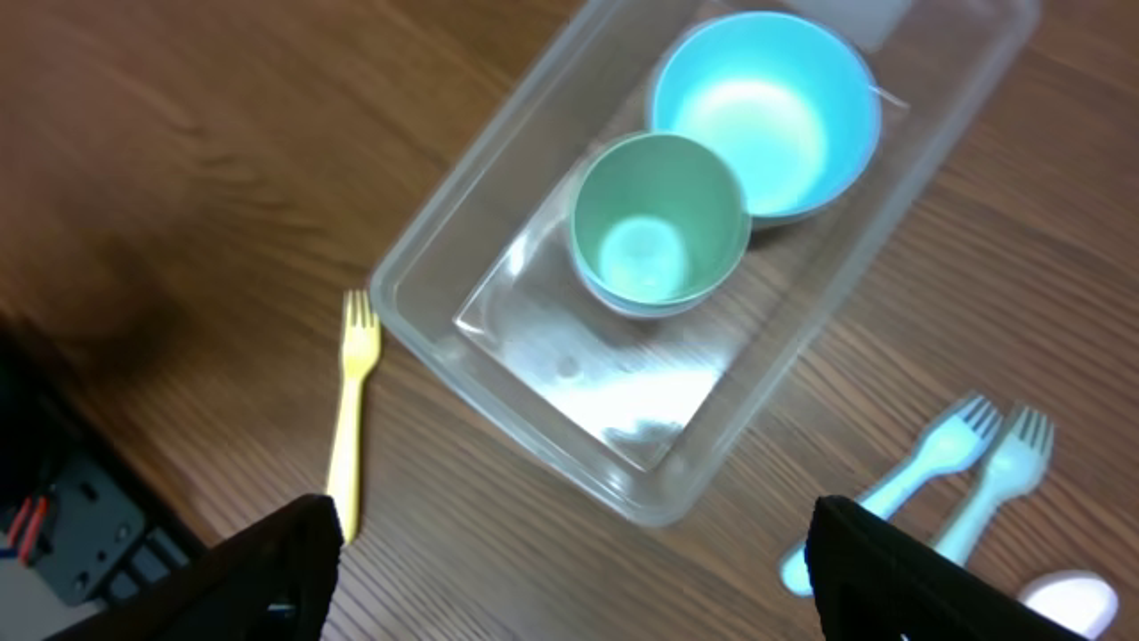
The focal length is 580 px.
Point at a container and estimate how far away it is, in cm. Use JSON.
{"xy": [627, 397], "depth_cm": 35.8}
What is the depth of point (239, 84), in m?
0.429
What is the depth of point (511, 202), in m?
0.363
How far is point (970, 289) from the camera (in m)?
0.347
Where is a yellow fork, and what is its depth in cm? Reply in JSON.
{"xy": [362, 344], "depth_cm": 37.9}
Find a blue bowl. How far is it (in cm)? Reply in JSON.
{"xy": [766, 91], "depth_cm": 35.8}
